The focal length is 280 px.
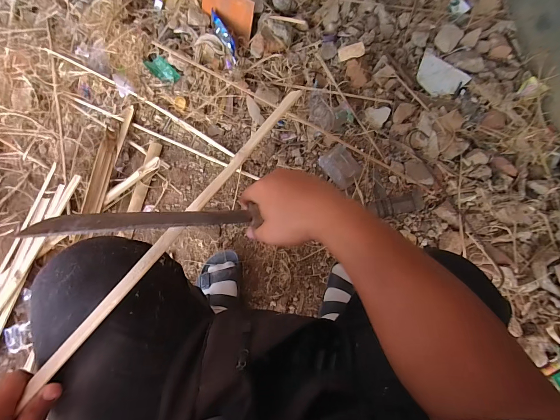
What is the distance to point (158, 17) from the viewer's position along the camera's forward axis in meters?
0.96

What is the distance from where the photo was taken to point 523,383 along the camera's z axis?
9.05 inches

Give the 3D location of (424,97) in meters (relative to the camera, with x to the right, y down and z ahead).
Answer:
(0.467, -0.361, 0.910)

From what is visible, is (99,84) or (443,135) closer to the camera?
(443,135)

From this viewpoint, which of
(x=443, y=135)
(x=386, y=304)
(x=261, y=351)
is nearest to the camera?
(x=386, y=304)

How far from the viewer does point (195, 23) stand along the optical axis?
3.076 ft

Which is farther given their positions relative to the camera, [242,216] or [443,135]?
[443,135]

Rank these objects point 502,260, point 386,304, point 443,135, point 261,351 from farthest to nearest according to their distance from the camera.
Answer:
point 443,135 > point 502,260 > point 261,351 > point 386,304

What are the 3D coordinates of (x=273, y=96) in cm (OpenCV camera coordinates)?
(-1.8, -35.3, 89.2)

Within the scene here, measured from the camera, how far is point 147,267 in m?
0.32

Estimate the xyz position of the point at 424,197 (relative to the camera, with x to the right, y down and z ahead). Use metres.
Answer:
(0.413, -0.036, 0.802)

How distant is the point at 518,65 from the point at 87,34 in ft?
4.67

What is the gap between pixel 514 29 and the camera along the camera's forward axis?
98.7 cm

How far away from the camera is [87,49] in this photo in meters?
0.92

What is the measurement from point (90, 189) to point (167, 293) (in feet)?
1.91

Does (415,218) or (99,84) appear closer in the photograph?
(415,218)

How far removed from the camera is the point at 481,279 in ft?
1.14

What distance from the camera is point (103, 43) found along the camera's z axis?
3.005 feet

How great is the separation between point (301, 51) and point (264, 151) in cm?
37.4

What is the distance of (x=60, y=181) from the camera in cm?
86.5

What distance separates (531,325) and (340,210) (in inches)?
28.35

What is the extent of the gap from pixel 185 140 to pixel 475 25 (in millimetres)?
1073

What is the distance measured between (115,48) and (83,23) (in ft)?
0.56
